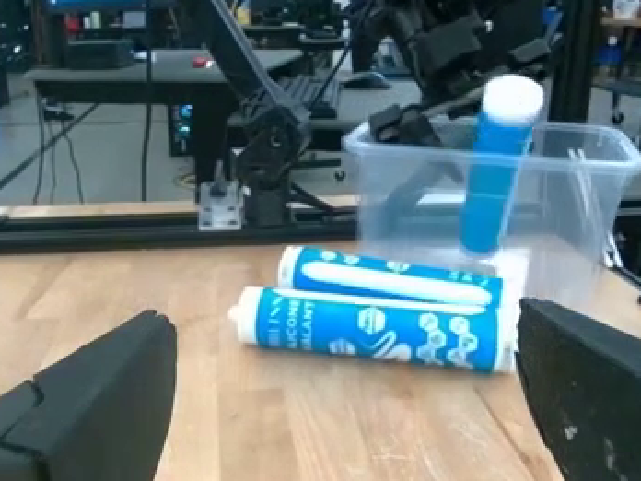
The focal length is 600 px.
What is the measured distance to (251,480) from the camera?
0.360 metres

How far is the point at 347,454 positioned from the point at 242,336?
0.140 metres

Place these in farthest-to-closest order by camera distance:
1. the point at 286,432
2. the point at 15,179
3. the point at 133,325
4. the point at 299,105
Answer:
the point at 15,179, the point at 299,105, the point at 286,432, the point at 133,325

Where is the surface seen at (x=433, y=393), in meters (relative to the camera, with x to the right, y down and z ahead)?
(0.082, 0.111, 0.445)

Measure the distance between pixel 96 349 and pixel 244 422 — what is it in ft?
1.119

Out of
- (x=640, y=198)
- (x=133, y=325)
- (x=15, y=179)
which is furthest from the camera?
(x=15, y=179)

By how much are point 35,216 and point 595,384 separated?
0.747 metres

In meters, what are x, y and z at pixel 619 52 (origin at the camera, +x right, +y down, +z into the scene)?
(1.965, -1.240, 3.964)

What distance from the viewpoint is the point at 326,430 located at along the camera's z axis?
1.321 feet

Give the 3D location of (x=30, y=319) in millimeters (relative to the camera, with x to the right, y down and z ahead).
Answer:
(-258, 70, 516)

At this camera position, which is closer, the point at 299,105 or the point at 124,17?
the point at 299,105

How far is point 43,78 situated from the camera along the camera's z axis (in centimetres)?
109.4

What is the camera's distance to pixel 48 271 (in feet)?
1.981

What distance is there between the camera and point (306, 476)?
363 millimetres

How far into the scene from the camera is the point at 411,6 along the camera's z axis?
580 millimetres

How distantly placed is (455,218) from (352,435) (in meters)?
0.246

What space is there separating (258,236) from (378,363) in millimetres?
268

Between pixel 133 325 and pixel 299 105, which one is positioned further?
pixel 299 105

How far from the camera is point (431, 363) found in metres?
0.478

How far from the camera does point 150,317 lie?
9.7 centimetres

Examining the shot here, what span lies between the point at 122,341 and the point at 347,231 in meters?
0.636

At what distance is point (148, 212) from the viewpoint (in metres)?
0.753

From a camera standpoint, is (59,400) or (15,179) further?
(15,179)
